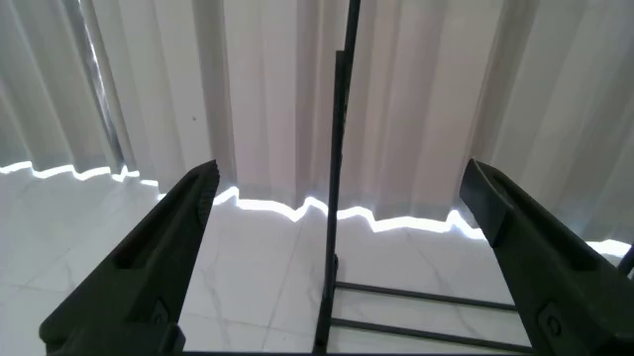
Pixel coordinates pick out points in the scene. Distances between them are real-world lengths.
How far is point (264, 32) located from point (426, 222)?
994 mm

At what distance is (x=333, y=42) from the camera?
113.3cm

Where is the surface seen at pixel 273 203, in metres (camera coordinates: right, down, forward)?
(-0.182, 0.107, 1.447)

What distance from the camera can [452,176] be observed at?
1.285m

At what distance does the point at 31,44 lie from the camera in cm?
127.1

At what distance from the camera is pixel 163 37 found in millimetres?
1166

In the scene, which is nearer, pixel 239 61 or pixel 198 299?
pixel 198 299

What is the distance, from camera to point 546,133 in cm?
113.7

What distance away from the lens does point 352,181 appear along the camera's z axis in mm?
1391

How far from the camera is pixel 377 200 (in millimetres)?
1370

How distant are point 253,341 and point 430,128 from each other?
0.942m

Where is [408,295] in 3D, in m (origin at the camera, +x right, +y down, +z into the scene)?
(0.305, 0.376, 1.046)

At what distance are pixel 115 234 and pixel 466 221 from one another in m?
1.399

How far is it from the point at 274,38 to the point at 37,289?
112.1 centimetres

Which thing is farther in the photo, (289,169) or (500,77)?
(289,169)

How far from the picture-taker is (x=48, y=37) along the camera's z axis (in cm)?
125.3

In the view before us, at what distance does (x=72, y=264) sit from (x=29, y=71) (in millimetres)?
856

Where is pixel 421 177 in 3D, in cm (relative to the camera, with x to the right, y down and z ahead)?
(43.7, -0.8, 132.4)

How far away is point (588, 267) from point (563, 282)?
0.060 feet

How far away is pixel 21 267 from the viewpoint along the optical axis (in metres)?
1.074
